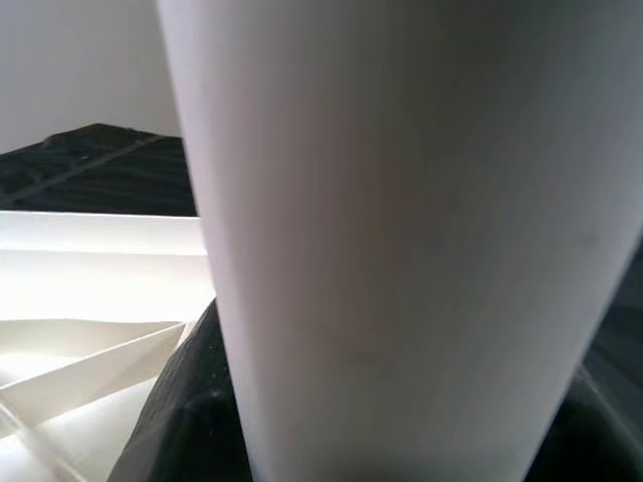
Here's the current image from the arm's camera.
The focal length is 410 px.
straight-line distance pixel (559, 61) to the leg at pixel (401, 230) - 1 inch.
straight-line distance pixel (270, 284) to pixel (236, 49) - 1 inch.
straight-line distance pixel (411, 301) to pixel (250, 310) - 1 inch.
